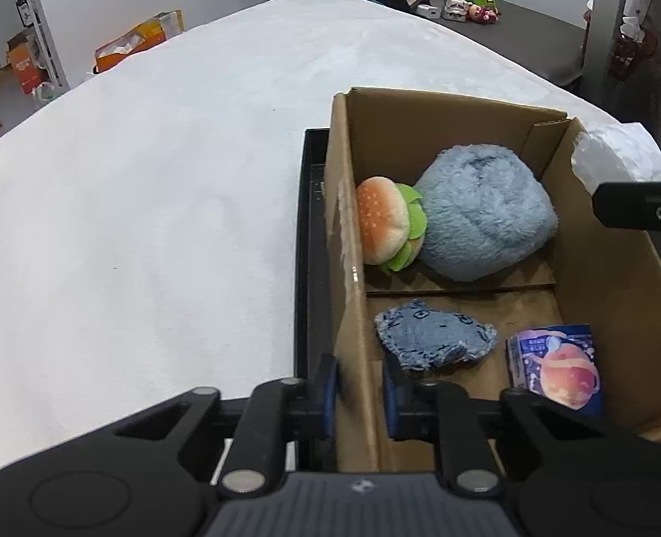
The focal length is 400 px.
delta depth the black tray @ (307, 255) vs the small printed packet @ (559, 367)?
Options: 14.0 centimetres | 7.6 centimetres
7.6 centimetres
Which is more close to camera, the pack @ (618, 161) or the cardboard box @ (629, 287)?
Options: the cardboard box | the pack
the pack
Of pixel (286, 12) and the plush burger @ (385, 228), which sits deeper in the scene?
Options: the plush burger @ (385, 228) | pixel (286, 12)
pixel (286, 12)
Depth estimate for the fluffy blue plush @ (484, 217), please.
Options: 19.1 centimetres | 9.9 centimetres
19.1 centimetres
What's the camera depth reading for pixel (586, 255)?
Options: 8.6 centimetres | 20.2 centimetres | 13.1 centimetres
20.2 centimetres
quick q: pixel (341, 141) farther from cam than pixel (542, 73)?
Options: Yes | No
No
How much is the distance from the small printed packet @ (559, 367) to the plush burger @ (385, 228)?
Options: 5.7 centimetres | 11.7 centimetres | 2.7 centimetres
11.7 centimetres
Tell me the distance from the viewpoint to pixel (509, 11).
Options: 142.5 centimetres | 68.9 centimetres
68.9 centimetres
